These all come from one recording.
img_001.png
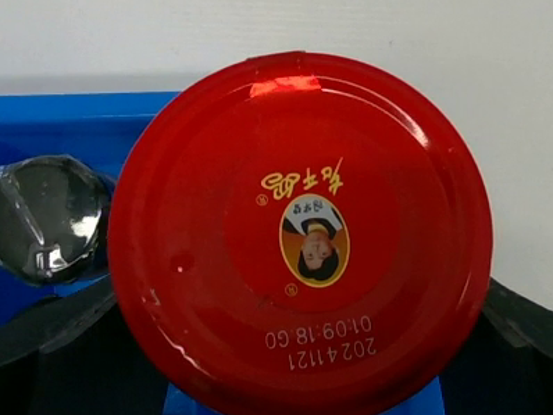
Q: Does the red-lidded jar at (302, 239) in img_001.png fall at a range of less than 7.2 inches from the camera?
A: yes
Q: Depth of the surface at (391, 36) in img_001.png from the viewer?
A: approximately 11.3 inches
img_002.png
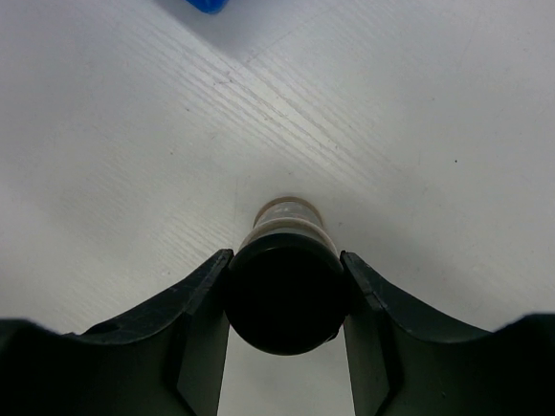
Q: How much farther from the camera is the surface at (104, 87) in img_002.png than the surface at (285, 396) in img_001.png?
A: 5.0 inches
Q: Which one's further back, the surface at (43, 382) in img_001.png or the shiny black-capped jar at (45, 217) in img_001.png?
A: the shiny black-capped jar at (45, 217) in img_001.png
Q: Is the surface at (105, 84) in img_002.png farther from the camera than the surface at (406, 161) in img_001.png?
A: yes
